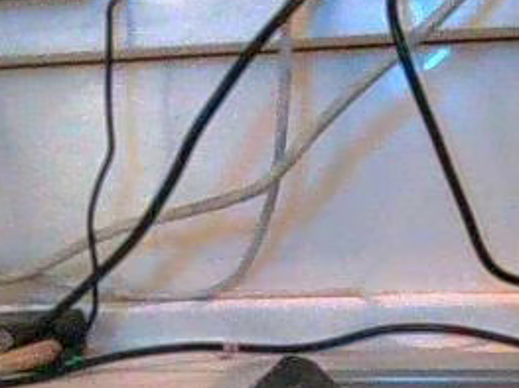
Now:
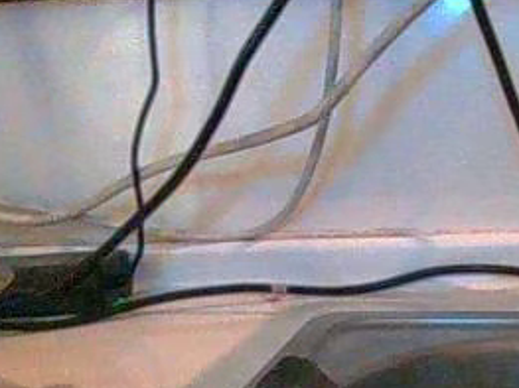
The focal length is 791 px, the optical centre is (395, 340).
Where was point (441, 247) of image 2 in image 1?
[387, 307]
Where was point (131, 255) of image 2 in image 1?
[86, 313]
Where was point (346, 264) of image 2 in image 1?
[296, 324]
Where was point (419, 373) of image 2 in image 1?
out of view
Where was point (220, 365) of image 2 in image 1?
out of view
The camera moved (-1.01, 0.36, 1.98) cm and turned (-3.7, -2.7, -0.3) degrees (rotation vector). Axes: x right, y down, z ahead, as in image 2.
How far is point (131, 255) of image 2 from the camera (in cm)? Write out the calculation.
Same point in image 1: (86, 313)
Lens distortion: small
With the camera's turn undone = (86, 313) rotated by (3.7, 2.7, 0.3) degrees = (127, 261)
Parallax in y = 261 - 255 = 6 px, too small to triangulate
Depth ≈ 52.9 cm
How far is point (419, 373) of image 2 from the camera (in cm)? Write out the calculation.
Same point in image 1: out of view, so can't triangulate
Depth ≈ 41.1 cm
